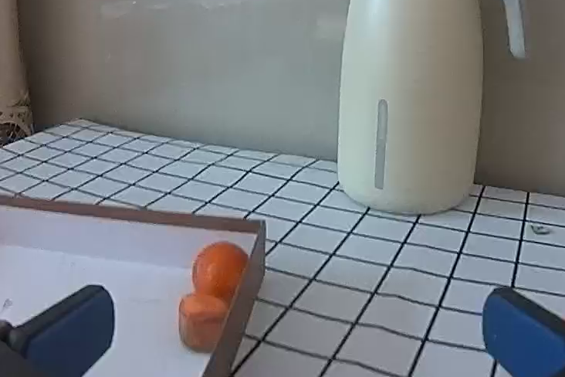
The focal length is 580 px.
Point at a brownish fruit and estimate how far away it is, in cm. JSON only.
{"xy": [201, 311], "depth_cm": 32.8}
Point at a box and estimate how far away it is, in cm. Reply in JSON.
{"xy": [16, 256], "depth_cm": 42.5}
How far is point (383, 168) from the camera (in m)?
0.507
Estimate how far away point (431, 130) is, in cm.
49.2
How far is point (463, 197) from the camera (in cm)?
53.4
